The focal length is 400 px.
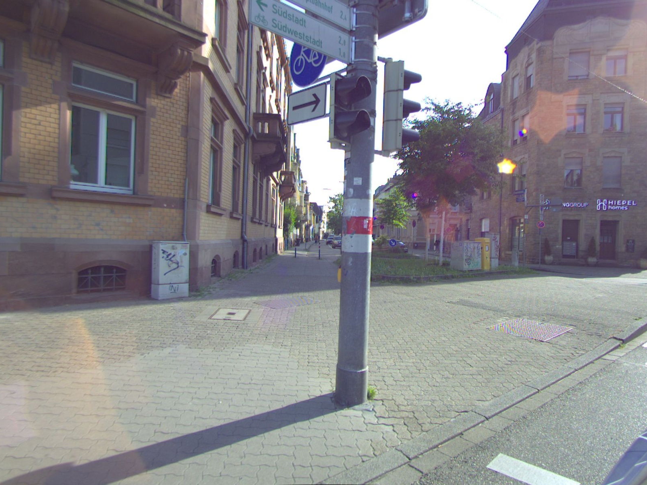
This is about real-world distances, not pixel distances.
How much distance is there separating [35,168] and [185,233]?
106 inches

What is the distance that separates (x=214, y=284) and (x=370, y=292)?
3614mm

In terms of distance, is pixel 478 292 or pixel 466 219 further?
pixel 466 219

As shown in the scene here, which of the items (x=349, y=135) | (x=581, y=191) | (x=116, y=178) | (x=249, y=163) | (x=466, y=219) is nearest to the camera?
(x=349, y=135)

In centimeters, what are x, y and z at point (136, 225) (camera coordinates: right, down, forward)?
(-352, -31, 759)

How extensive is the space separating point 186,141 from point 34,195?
282 centimetres

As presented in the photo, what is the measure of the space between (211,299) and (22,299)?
286 centimetres

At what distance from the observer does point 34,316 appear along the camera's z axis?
5809mm

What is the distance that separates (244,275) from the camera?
11753mm

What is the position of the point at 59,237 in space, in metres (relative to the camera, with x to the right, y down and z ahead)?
(-4.35, -0.07, 6.69)

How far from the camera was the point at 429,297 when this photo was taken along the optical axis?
29.1 feet

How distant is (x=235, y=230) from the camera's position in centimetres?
1308

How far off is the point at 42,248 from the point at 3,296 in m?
0.84

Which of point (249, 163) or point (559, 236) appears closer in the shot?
point (249, 163)

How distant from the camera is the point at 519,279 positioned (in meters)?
13.1

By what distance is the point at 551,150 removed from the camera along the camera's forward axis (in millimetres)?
27188

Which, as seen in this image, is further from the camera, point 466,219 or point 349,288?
point 466,219

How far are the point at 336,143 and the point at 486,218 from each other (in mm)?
35374

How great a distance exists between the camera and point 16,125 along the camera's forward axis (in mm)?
6229

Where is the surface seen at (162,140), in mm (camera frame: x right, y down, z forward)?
(-3136, -1922, 7858)

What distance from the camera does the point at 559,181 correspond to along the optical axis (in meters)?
27.1

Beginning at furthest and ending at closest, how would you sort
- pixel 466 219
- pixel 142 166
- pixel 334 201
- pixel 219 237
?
1. pixel 334 201
2. pixel 466 219
3. pixel 219 237
4. pixel 142 166

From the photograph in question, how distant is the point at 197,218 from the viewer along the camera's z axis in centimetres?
852
